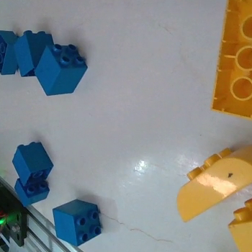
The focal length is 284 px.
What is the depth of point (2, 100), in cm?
43.4
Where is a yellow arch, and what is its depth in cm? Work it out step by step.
Position in the image: (226, 178)
Opposite edges: (212, 156), (234, 192)
Size in pixels = √((234 − 212)² + (192 − 156)²) = 42 px
Real size ≈ 2.3 cm
Depth = focal length × real size / size in pixels = 284 × 2.3 / 42 = 15.6 cm
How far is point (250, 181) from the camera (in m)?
0.15
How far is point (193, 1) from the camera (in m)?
0.19
